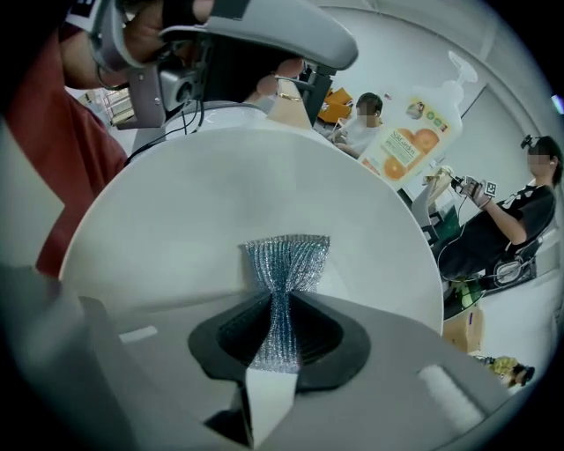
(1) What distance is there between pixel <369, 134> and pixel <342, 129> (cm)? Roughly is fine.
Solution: 35 centimeters.
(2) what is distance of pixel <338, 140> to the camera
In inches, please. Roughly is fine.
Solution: 50 inches.
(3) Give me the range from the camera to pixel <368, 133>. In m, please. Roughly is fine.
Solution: 0.96 meters.
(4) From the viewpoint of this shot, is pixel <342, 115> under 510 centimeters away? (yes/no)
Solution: Yes.
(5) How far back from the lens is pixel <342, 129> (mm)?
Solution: 1193 millimeters.
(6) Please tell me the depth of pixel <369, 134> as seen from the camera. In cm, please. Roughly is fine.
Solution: 95 centimeters.
